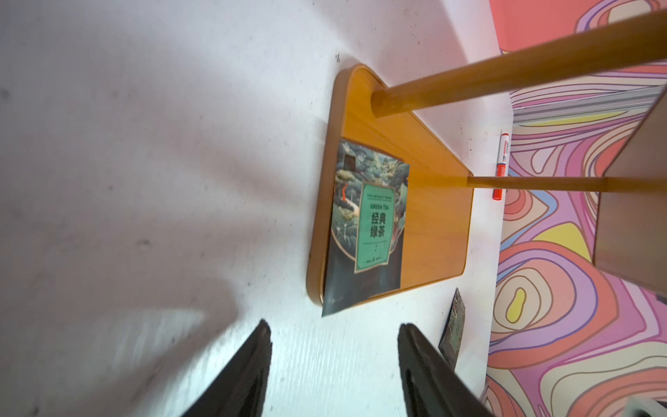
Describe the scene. A gripper looks down at a white surface where a wooden rack with round rods stands. A dark packet of green tea rests on the rack's wooden board. Beyond it is a colourful area with swirling, wavy patterns.
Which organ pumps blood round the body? The heart
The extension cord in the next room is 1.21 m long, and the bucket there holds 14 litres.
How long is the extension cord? 1.21 m
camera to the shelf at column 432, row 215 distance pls 23.2cm
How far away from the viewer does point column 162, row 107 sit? 7.7cm
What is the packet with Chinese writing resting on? It is resting on the wooden board of the rack.
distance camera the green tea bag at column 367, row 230 14.3cm
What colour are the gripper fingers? The gripper fingers are black.
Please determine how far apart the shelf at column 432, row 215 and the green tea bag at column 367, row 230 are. 11.7cm
